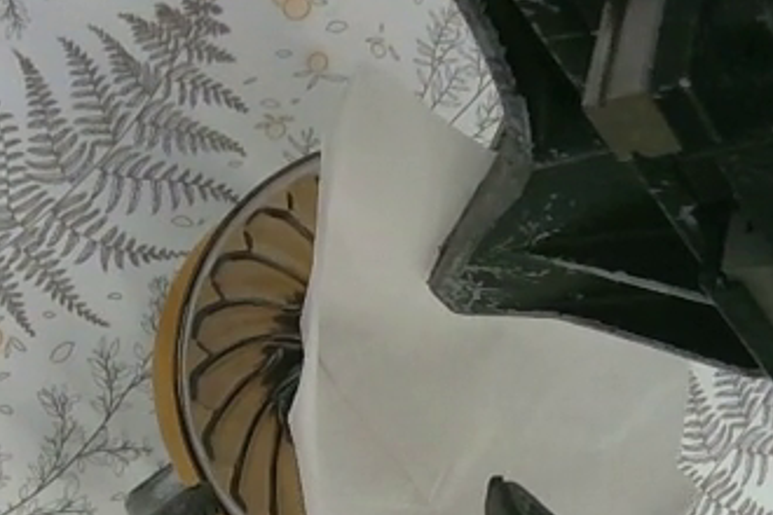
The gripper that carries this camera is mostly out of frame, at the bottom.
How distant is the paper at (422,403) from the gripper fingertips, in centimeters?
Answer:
6.7
